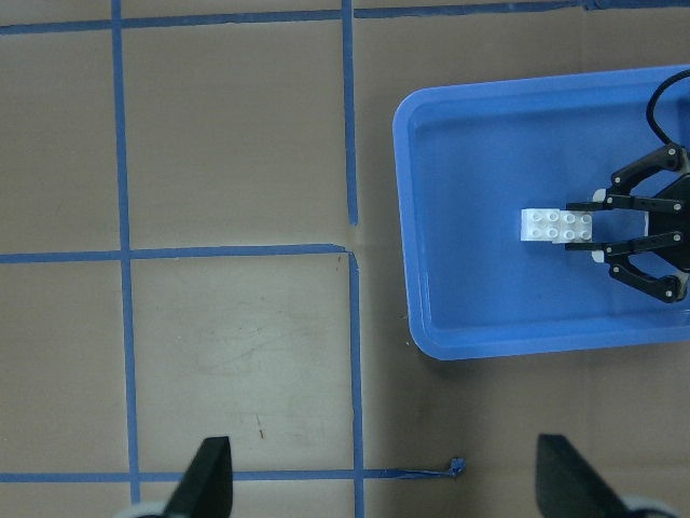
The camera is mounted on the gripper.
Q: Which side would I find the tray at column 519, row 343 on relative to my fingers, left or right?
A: That's right.
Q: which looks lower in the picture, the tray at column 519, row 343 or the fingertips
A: In the picture, the fingertips appear lower than the tray at column 519, row 343.
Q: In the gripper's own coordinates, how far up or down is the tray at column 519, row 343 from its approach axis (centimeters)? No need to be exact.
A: It's 6 cm down in the gripper's frame.
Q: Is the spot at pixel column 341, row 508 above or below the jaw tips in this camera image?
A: The spot at pixel column 341, row 508 appears below the jaw tips in the camera image.
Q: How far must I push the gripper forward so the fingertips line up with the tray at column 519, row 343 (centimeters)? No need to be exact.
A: Still 33 cm.
